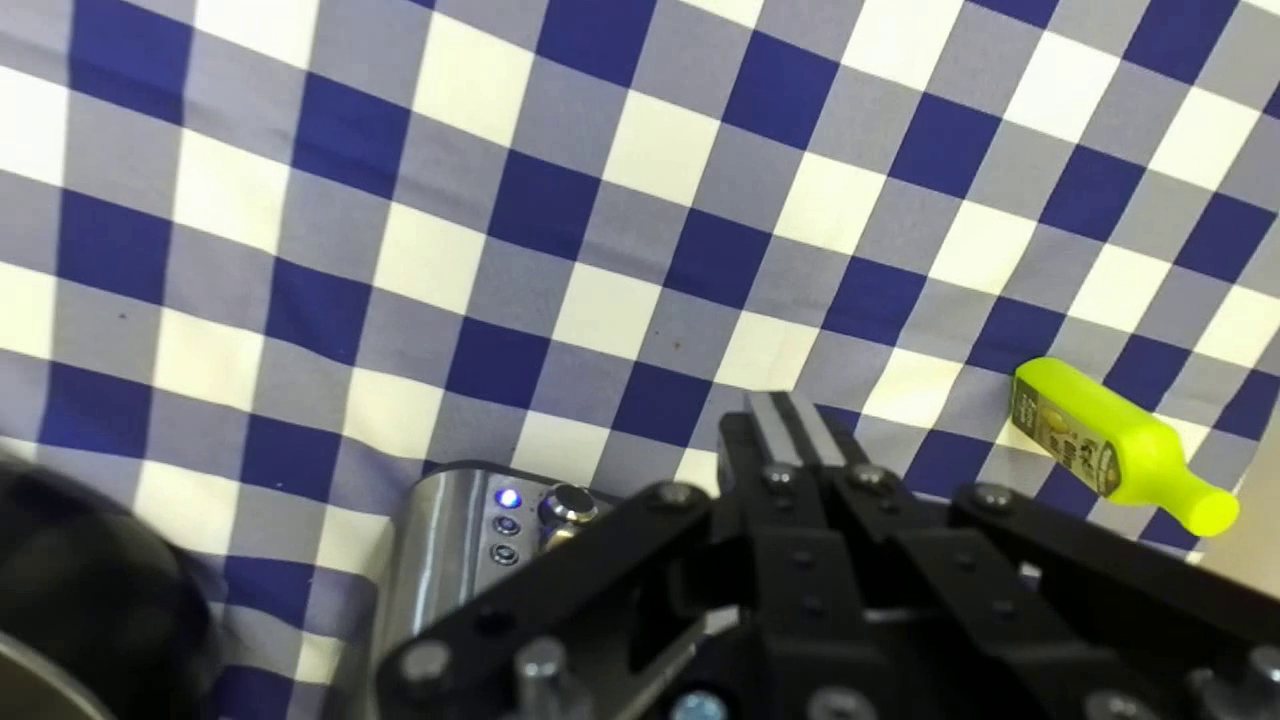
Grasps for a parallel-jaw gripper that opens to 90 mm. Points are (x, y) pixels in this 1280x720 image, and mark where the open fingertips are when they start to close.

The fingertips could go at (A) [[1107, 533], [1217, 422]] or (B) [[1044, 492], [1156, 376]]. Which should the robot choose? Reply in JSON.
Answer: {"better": "A", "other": "misses"}

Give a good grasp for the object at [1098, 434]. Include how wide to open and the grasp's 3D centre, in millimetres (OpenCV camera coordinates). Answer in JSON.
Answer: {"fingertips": [[1107, 528], [1195, 415]], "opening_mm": 62, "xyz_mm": [224, 49, 326]}

